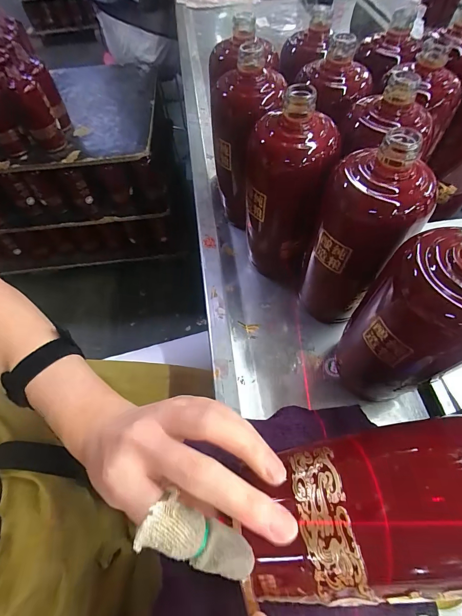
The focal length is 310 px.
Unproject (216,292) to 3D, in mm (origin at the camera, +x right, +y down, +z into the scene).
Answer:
(-18, -19, 370)

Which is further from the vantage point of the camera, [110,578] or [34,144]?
[34,144]

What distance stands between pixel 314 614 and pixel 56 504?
23.0cm

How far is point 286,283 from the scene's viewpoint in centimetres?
37.8

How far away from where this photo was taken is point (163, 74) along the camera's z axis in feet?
4.342

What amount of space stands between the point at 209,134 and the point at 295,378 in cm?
51.1

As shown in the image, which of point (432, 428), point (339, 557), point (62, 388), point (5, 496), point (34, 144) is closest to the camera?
point (339, 557)

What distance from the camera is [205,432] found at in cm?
17.1

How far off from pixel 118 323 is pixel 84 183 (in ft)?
1.621

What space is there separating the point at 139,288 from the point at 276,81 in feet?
3.220

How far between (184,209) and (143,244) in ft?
0.811

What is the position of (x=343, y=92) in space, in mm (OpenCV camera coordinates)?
(114, -217, 313)

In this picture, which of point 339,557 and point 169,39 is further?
point 169,39

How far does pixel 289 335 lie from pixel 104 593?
1.060ft

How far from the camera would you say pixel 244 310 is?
36.1cm

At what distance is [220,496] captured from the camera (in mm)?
151

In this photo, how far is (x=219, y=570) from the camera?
16.1 centimetres

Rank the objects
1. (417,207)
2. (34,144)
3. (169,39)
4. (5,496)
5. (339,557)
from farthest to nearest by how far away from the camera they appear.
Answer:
(169,39) → (34,144) → (5,496) → (417,207) → (339,557)

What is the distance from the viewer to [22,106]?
77.2 cm

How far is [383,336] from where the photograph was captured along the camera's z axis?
218 mm

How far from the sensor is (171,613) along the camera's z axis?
201 millimetres

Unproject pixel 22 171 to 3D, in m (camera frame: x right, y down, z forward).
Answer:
(-0.601, -0.392, 0.893)

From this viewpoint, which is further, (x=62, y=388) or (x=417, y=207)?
(x=62, y=388)
